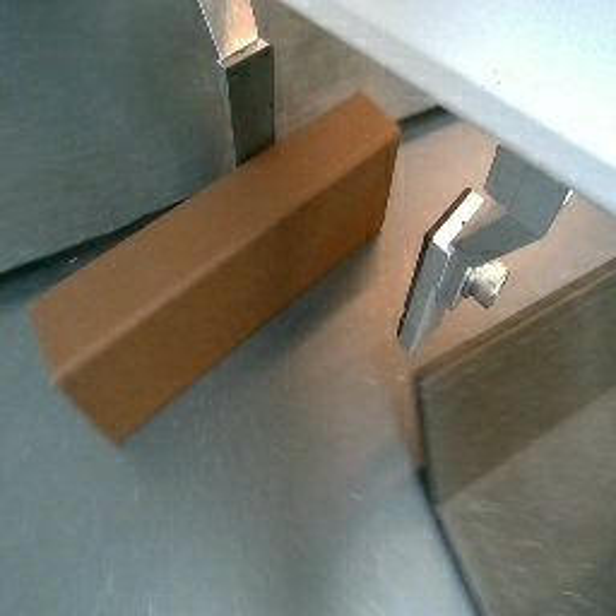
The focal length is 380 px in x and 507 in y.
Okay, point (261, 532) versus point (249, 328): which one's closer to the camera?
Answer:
Point (261, 532)
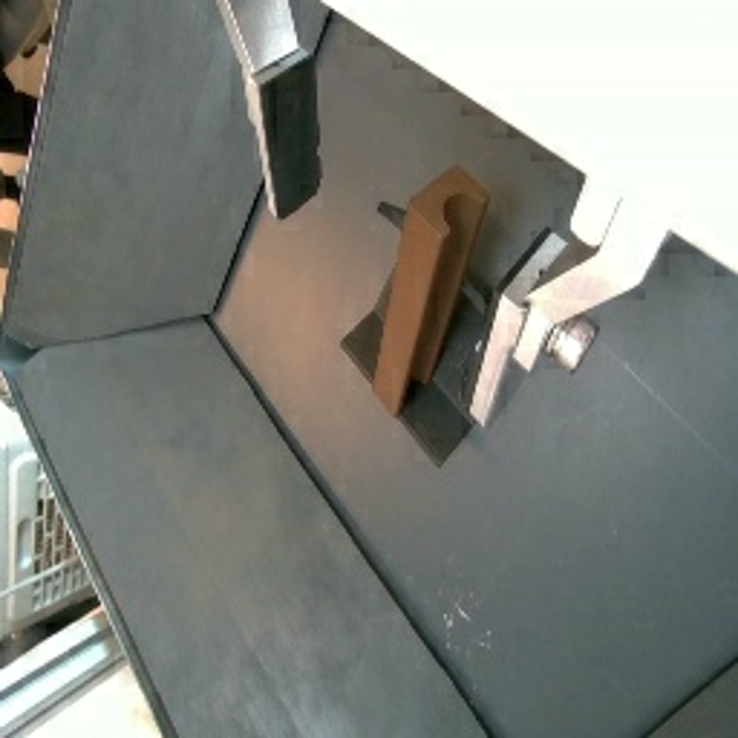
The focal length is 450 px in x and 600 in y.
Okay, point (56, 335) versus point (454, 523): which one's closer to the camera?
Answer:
Point (454, 523)
